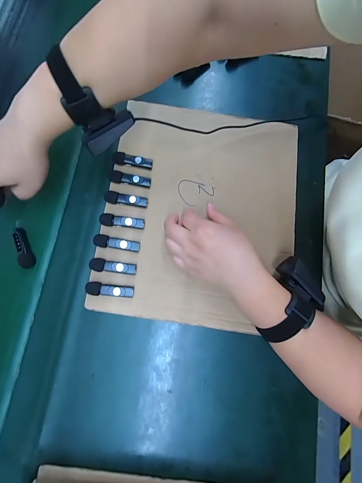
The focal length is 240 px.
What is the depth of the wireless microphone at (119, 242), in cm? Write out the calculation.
Edge pixels: (93, 239), (139, 249)
Physical span parallel to the image plane: about 7.0 cm
Apparent span = sqrt((139 - 93)^2 + (249 - 239)^2) = 47 px
Distance from the camera = focal length * physical span / apparent span = 240 * 7.0 / 47 = 35.7 cm
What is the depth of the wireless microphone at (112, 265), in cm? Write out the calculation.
Edge pixels: (88, 264), (136, 268)
Physical span parallel to the image plane: about 6.9 cm
Apparent span = sqrt((136 - 88)^2 + (268 - 264)^2) = 48 px
Distance from the camera = focal length * physical span / apparent span = 240 * 6.9 / 48 = 34.5 cm
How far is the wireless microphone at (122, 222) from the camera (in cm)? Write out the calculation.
Edge pixels: (99, 219), (144, 223)
Physical span parallel to the image plane: about 6.8 cm
Apparent span = sqrt((144 - 99)^2 + (223 - 219)^2) = 45 px
Distance from the camera = focal length * physical span / apparent span = 240 * 6.8 / 45 = 36.3 cm
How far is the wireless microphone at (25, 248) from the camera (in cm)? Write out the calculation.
Edge pixels: (15, 228), (31, 268)
Physical span parallel to the image plane: about 6.5 cm
Apparent span = sqrt((31 - 15)^2 + (268 - 228)^2) = 43 px
Distance from the camera = focal length * physical span / apparent span = 240 * 6.5 / 43 = 36.3 cm
